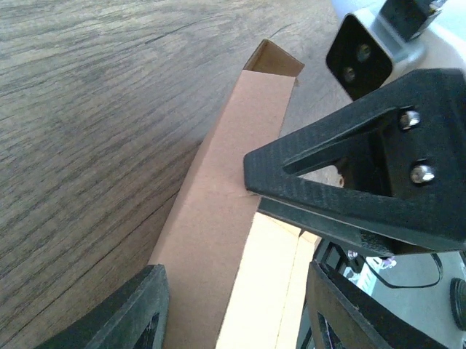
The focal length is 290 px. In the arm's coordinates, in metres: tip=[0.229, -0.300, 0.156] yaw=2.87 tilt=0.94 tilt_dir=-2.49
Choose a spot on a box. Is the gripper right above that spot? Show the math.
Box: at (235, 262)
Where the gripper would land: (225, 279)
Error right in the image ≈ 0.004 m
Error up in the image ≈ 0.005 m
Image right, in the arm's axes = (cos(yaw), sin(yaw)) = (cos(2.87), sin(2.87)) = (-0.963, 0.268)
Image up, in the arm's axes = (-sin(yaw), cos(yaw)) = (-0.268, -0.963)
Move = error right × image right + error up × image up = 0.004 × (-0.963, 0.268) + 0.005 × (-0.268, -0.963) = (-0.005, -0.004) m
Goal = tip + move = (0.229, -0.300) + (-0.005, -0.004) = (0.224, -0.304) m
Length of the move = √((-0.005)² + (-0.004)²) = 0.006 m
Lined up (within 0.02 m)? 0.006 < 0.02, so yes
